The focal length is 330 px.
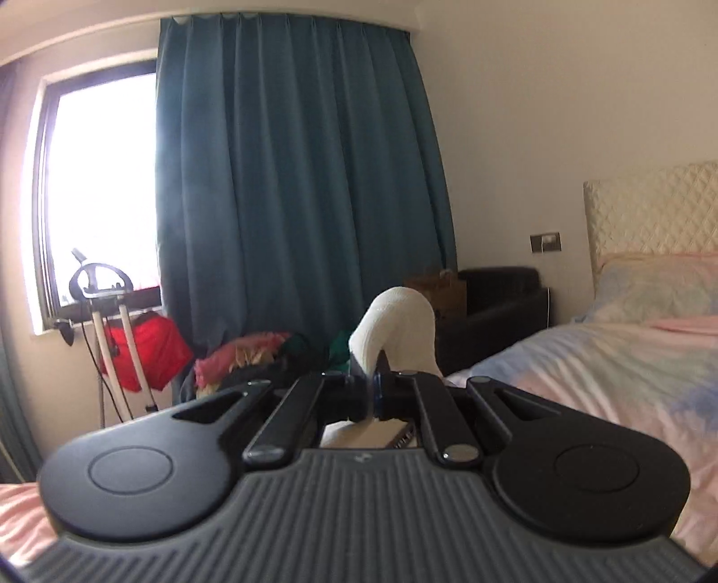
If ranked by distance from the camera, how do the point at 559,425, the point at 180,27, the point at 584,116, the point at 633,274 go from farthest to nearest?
the point at 180,27 > the point at 584,116 > the point at 633,274 > the point at 559,425

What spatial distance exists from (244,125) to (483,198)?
1282mm

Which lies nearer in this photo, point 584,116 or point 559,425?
point 559,425

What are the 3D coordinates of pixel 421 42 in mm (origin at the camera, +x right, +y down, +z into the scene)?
(365, -1540, 1761)

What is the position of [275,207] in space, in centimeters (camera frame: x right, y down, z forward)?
(-41.9, -33.5, 150.4)

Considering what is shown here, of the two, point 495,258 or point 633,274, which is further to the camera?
point 495,258

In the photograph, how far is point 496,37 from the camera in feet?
4.178

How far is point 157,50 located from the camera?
1265 millimetres

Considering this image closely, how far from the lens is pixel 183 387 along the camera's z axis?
46.38 inches

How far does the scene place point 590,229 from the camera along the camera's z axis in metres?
1.069

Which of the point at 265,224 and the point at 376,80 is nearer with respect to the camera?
the point at 265,224

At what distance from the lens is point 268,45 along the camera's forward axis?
1.459m

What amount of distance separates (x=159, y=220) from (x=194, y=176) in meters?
0.257

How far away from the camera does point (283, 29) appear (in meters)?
1.492

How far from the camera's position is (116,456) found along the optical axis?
4.5cm

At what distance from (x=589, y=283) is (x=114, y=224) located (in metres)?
2.243

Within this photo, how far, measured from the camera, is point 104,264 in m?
0.875

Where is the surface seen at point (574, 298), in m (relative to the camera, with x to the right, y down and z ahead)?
(0.926, 0.087, 1.276)

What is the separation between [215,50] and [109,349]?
1.526 metres

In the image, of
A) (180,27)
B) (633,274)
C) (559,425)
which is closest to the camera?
(559,425)

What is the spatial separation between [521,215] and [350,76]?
1218 millimetres

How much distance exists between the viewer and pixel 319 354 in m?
1.178

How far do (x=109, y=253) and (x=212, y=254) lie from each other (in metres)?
0.618
